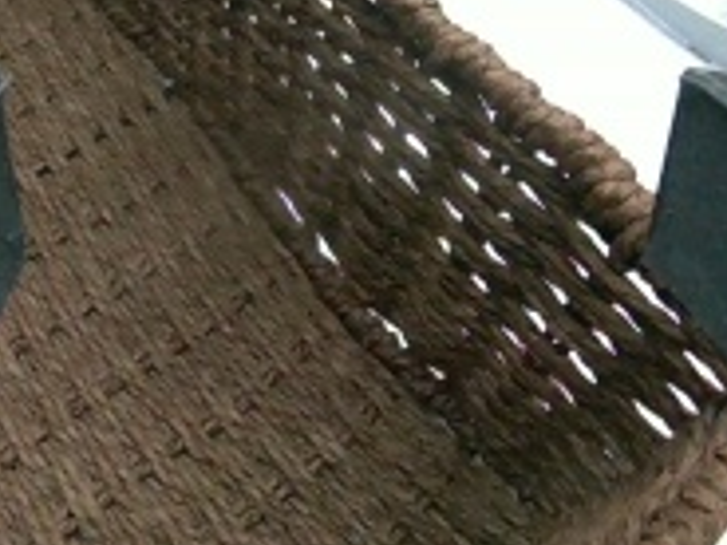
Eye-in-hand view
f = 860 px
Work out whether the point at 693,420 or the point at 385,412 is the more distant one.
The point at 385,412.
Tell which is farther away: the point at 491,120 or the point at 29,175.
The point at 29,175.
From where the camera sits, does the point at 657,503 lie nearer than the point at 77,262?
Yes.
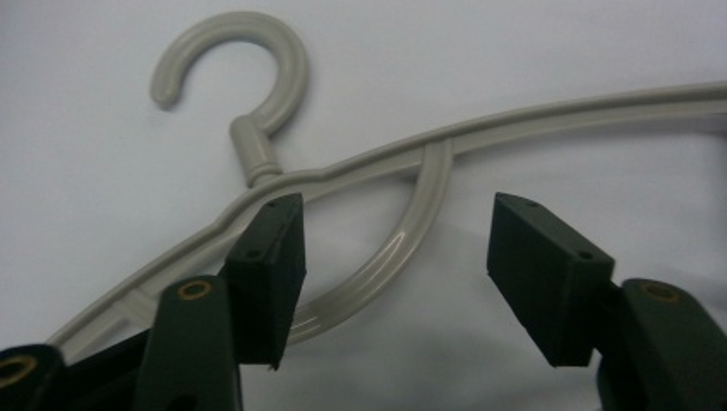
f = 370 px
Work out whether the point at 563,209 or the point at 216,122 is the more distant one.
The point at 216,122.
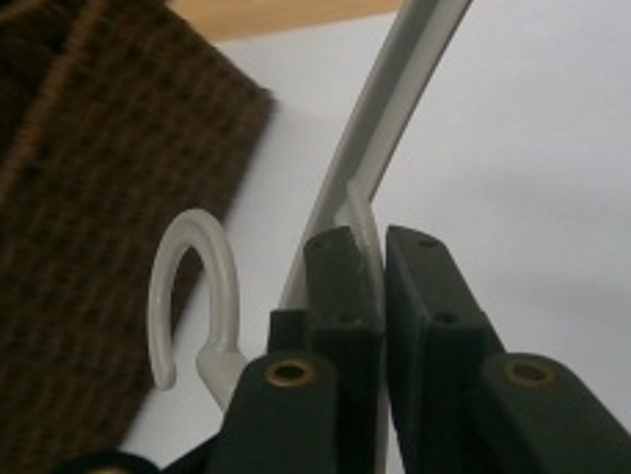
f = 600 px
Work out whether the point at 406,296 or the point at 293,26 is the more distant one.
The point at 293,26.
